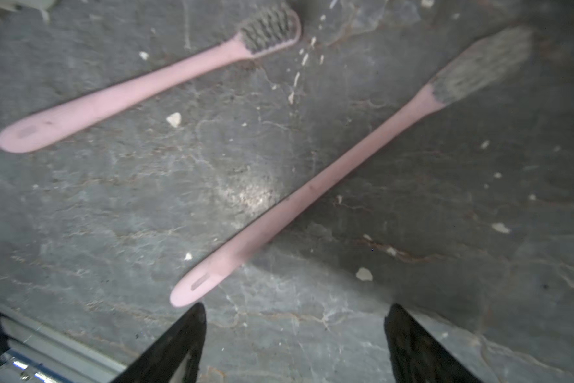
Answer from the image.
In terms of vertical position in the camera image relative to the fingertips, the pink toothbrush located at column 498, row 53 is further up.
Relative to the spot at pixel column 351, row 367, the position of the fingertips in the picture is higher.
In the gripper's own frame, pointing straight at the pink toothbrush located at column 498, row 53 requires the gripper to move up.
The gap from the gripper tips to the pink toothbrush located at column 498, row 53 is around 11.2 centimetres.
